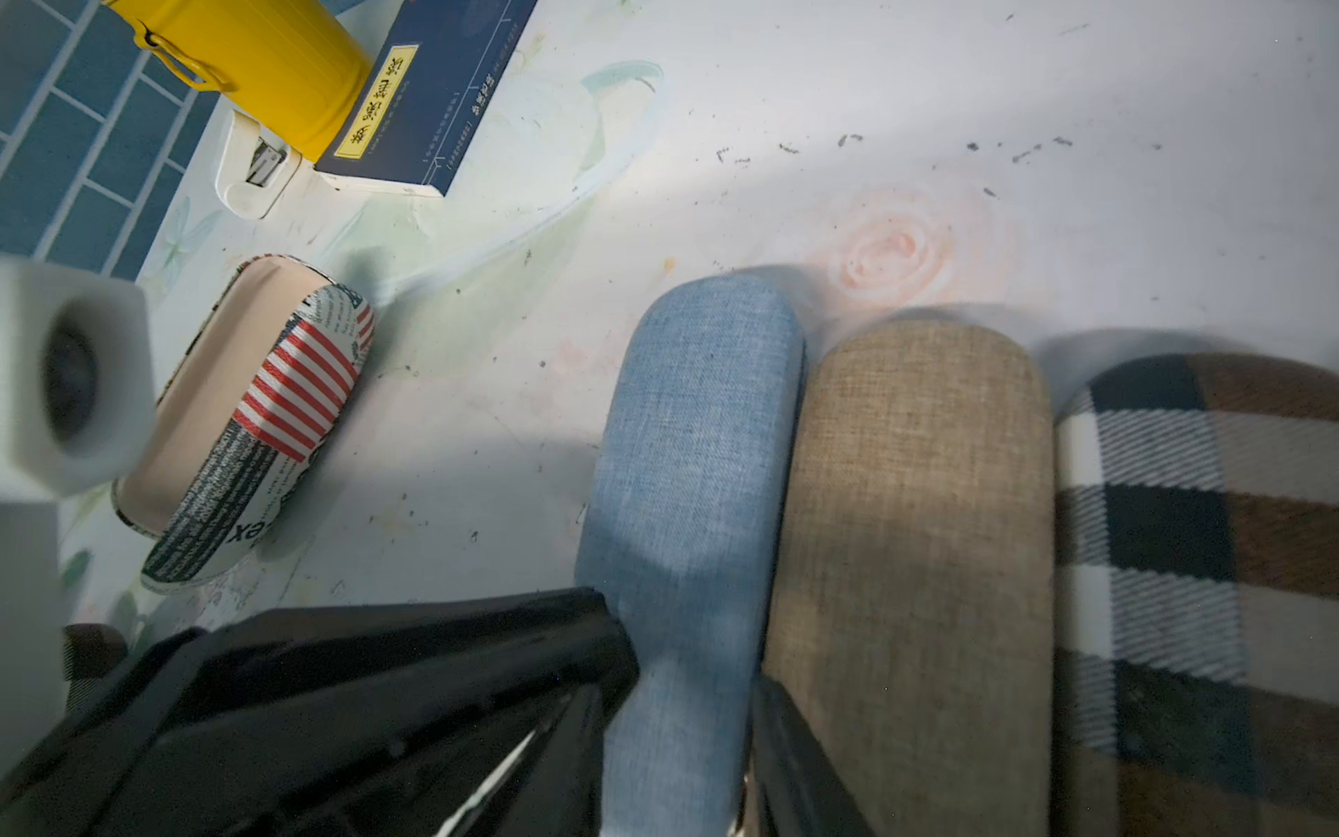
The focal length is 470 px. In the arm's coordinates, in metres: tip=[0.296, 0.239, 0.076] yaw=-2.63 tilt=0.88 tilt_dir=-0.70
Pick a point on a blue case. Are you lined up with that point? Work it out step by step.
Blue case: pixel (694, 469)
Where the gripper would land, going straight down: (755, 665)
Error right in the picture ≈ -0.004 m
Error up in the picture ≈ 0.052 m
Picture right, in the arm's axes = (cos(yaw), sin(yaw)) = (cos(-2.63), sin(-2.63)) = (-0.872, -0.490)
Picture up, in the arm's axes = (-sin(yaw), cos(yaw)) = (0.490, -0.872)
Move = error right × picture right + error up × picture up = -0.004 × (-0.872, -0.490) + 0.052 × (0.490, -0.872) = (0.029, -0.043) m
Target = tip + move = (0.296, 0.239) + (0.029, -0.043) = (0.325, 0.196) m
Length of the move = √(0.029² + (-0.043)²) = 0.052 m
Lined up (within 0.02 m)? 0.052 ≥ 0.02, so no
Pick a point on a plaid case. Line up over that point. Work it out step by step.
Plaid case: pixel (1196, 543)
Where the gripper would land, going straight down: (755, 665)
Error right in the picture ≈ 0.102 m
Error up in the picture ≈ 0.028 m
Picture right, in the arm's axes = (cos(yaw), sin(yaw)) = (cos(-2.63), sin(-2.63)) = (-0.872, -0.490)
Picture up, in the arm's axes = (-sin(yaw), cos(yaw)) = (0.490, -0.872)
Move = error right × picture right + error up × picture up = 0.102 × (-0.872, -0.490) + 0.028 × (0.490, -0.872) = (-0.075, -0.074) m
Target = tip + move = (0.296, 0.239) + (-0.075, -0.074) = (0.221, 0.165) m
Length of the move = √((-0.075)² + (-0.074)²) = 0.105 m
Lined up before the move (within 0.02 m)? 0.105 ≥ 0.02, so no
